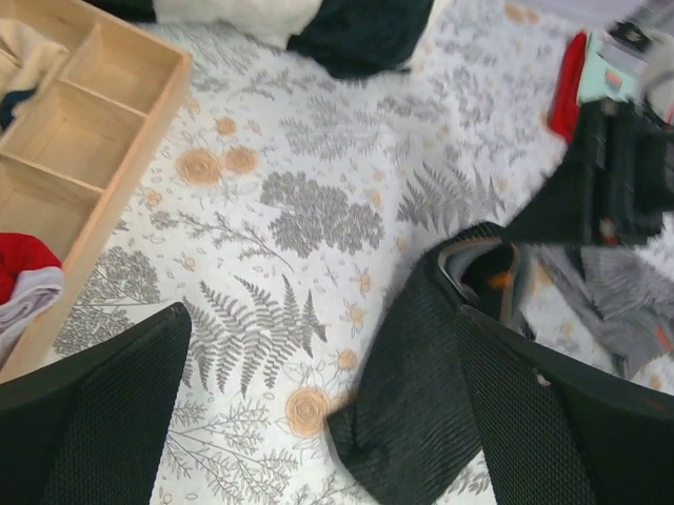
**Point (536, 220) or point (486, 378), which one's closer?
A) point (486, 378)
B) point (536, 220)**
A) point (486, 378)

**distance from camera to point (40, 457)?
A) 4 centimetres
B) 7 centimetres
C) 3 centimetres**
B) 7 centimetres

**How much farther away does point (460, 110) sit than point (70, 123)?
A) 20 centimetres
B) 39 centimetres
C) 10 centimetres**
A) 20 centimetres

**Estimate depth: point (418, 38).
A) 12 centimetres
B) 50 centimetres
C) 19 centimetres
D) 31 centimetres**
B) 50 centimetres

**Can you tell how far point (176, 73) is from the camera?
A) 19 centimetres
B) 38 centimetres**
B) 38 centimetres

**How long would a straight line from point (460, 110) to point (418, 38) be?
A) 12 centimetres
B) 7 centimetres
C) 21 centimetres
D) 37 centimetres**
A) 12 centimetres

